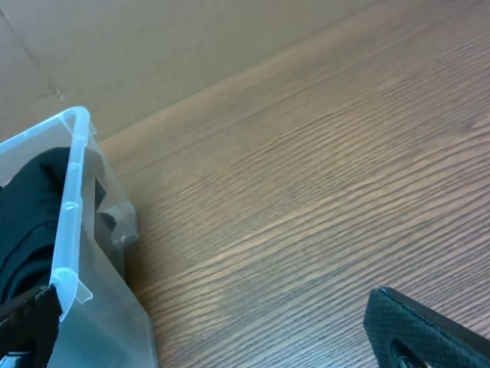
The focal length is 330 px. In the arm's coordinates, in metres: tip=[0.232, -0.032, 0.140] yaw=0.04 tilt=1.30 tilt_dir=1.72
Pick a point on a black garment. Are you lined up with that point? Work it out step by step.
Black garment: at (1, 235)
Going straight down, the gripper lands: below the picture
Gap right in the picture ≈ -0.157 m
Gap up in the picture ≈ 0.088 m
Picture right, in the arm's axes = (cos(yaw), sin(yaw)) = (cos(0.04), sin(0.04)) = (0.999, 0.040)
Picture up, in the arm's axes = (-sin(yaw), cos(yaw)) = (-0.040, 0.999)
Move = gap right × picture right + gap up × picture up = -0.157 × (0.999, 0.040) + 0.088 × (-0.040, 0.999) = (-0.160, 0.082) m
Goal = tip + move = (0.232, -0.032) + (-0.160, 0.082) = (0.072, 0.050) m
Distance to move = √((-0.160)² + 0.082²) = 0.180 m
Lined up (within 0.02 m)? 0.180 ≥ 0.02, so no
